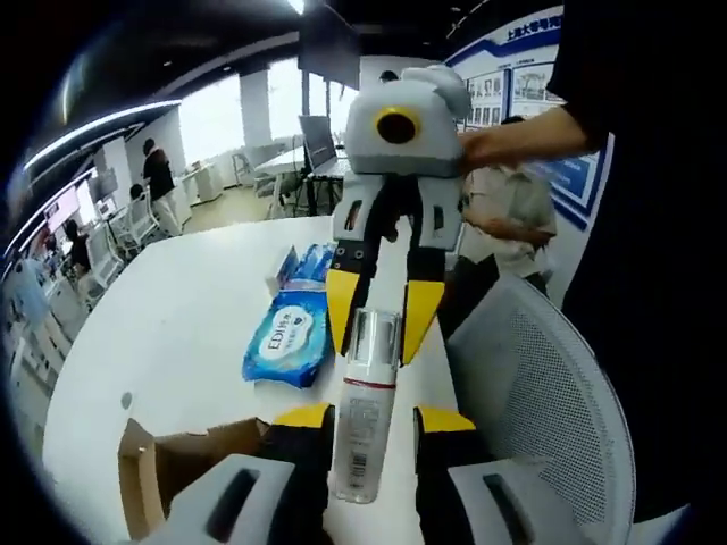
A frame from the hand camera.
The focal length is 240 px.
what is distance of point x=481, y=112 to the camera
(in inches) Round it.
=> 78in from the camera.
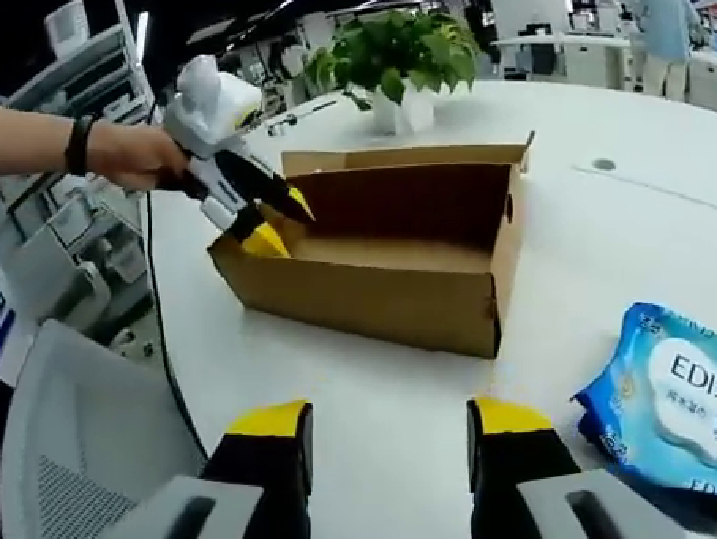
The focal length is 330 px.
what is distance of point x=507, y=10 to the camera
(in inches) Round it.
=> 142in from the camera.
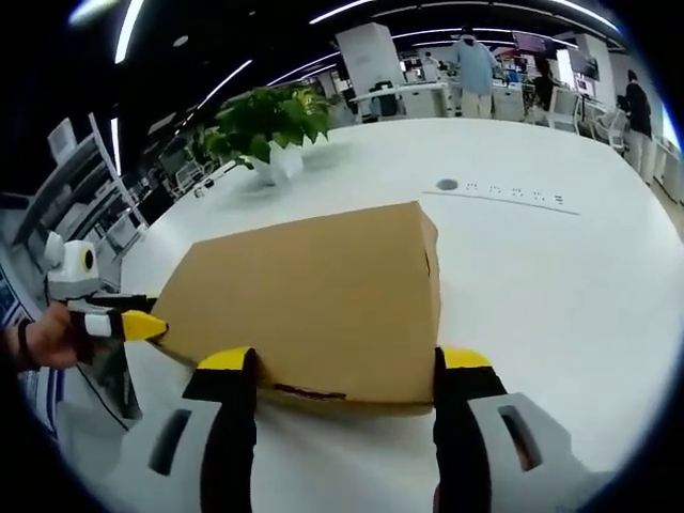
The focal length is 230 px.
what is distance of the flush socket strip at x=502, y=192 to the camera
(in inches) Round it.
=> 12in from the camera.
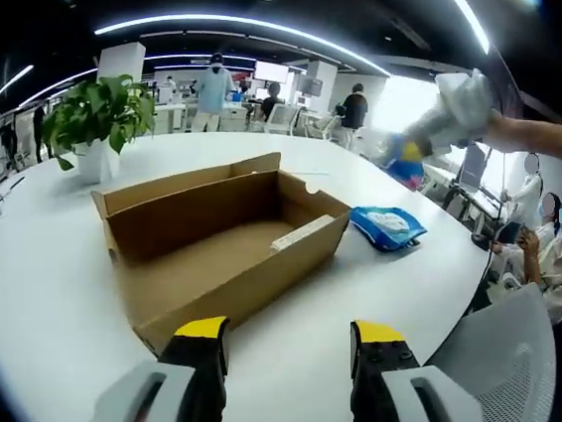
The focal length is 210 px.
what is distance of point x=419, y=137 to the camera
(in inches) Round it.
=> 10in from the camera.
